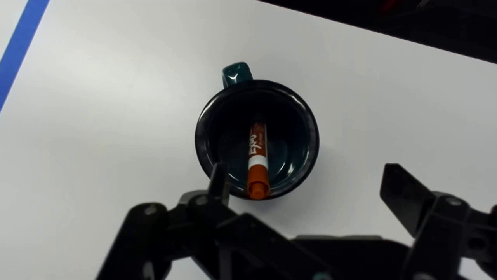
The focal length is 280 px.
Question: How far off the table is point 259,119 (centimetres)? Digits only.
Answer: 3.6

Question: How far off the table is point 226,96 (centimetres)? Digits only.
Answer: 9.2

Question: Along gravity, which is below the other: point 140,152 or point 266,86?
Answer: point 140,152

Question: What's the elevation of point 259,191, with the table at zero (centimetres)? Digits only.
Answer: 11.1

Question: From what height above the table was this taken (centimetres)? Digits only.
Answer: 32.5

